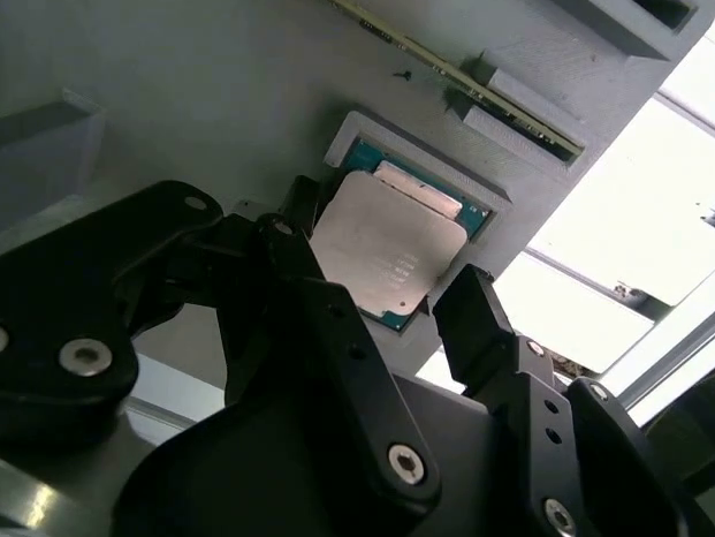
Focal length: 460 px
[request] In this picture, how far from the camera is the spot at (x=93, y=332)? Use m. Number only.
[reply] 0.065
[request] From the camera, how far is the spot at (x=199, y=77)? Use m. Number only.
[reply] 0.137
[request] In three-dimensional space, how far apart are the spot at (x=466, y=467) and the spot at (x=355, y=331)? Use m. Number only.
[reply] 0.030
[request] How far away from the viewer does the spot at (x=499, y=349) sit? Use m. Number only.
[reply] 0.121
